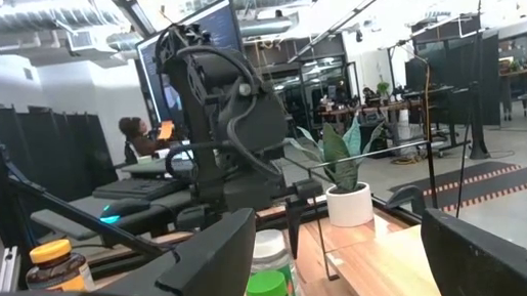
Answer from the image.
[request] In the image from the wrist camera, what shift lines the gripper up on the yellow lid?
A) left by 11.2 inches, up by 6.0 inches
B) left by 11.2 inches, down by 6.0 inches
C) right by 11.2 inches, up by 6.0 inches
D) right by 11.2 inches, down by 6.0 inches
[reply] B
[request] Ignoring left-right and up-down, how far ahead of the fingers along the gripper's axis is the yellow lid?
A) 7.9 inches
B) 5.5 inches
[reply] A
